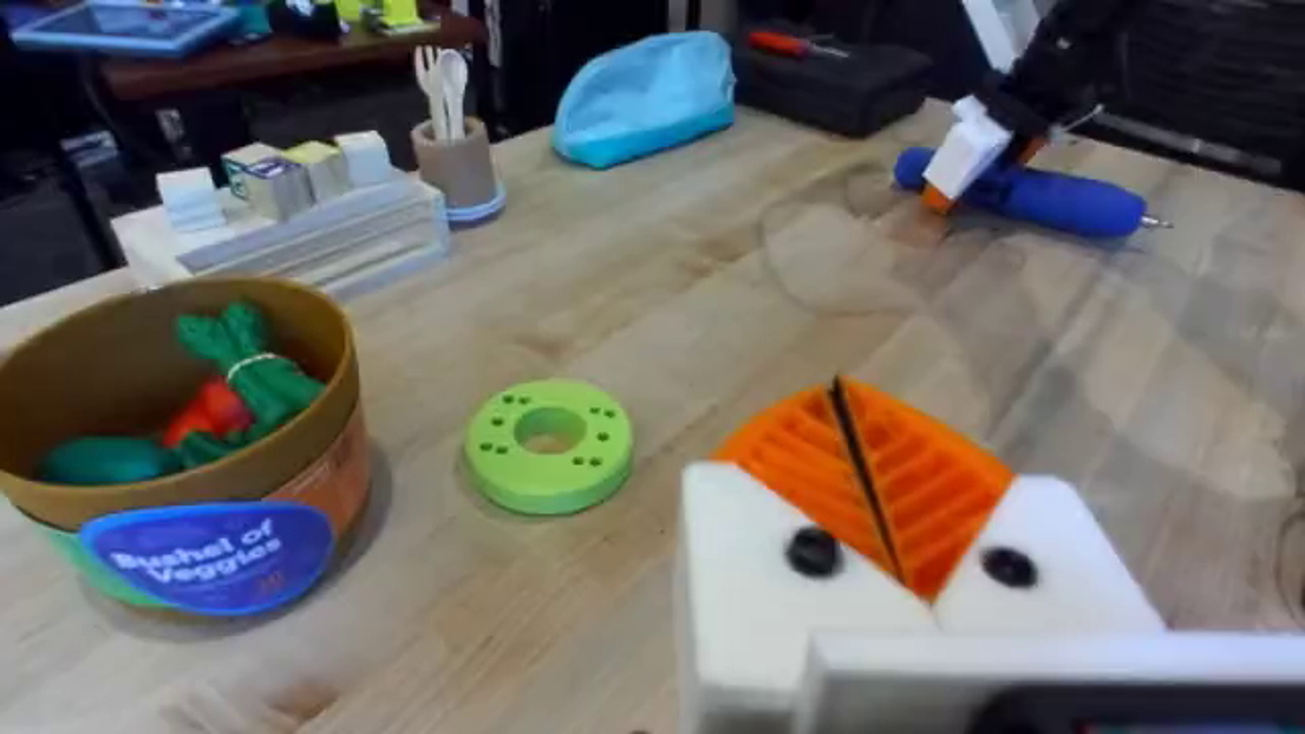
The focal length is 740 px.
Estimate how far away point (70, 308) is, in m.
0.500
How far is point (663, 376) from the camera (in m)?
0.465
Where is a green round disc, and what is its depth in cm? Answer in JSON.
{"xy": [551, 431], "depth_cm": 41.2}
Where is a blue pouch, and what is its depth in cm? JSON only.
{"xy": [649, 94], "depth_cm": 72.5}
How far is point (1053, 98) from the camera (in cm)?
55.7
